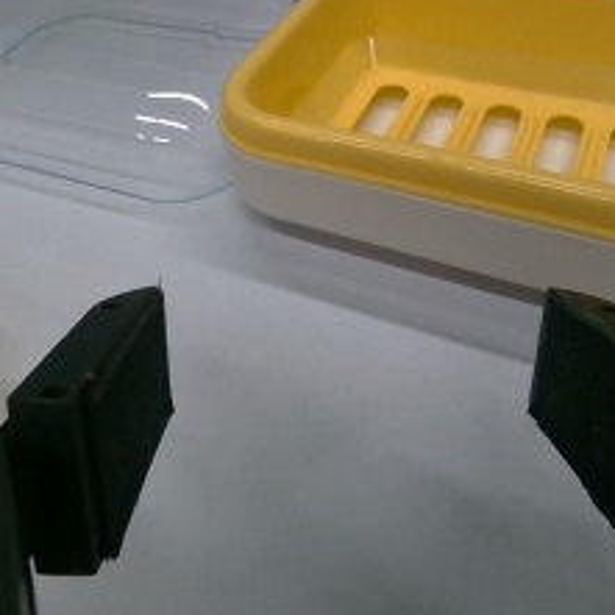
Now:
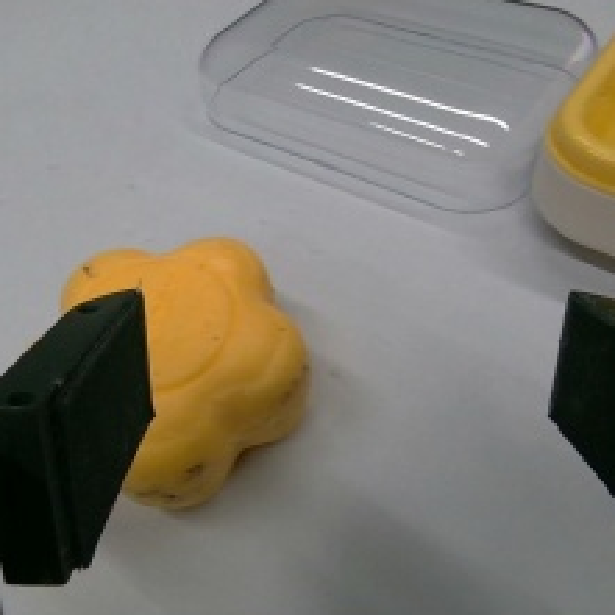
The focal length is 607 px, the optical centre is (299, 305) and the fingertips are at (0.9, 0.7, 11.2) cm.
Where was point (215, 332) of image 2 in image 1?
out of view
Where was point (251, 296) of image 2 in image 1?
out of view
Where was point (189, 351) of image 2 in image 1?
out of view
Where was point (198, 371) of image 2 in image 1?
out of view
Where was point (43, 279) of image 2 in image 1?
out of view
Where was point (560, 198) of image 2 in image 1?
[241, 175]
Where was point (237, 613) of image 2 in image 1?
out of view
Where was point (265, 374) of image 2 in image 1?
out of view
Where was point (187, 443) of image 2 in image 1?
out of view
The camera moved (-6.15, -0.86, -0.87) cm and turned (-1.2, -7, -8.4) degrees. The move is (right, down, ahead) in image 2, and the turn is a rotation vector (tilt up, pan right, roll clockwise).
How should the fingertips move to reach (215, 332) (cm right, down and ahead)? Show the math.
Match in image 1: out of view, so can't triangulate
Depth ≈ 12.9 cm
Right of the camera = (x - centre x) · depth / focal length = (215 - 299) · 12.9 / 607 = -1.8 cm
Down from the camera = (y - centre y) · depth / focal length = (332 - 305) · 12.9 / 607 = 0.6 cm
From the fingertips = (right, down, depth) - fingertips = (-1.8, 0.6, 12.9) - (0.9, 0.7, 11.2) = (-2.7, -0.1, 1.7) cm
Between the fingers? no
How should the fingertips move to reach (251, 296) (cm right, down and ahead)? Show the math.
Match in image 1: out of view, so can't triangulate
Depth ≈ 13.8 cm
Right of the camera = (x - centre x) · depth / focal length = (251 - 299) · 13.8 / 607 = -1.1 cm
Down from the camera = (y - centre y) · depth / focal length = (296 - 305) · 13.8 / 607 = -0.2 cm
From the fingertips = (right, down, depth) - fingertips = (-1.1, -0.2, 13.8) - (0.9, 0.7, 11.2) = (-2.0, -0.9, 2.6) cm
Between the fingers? no
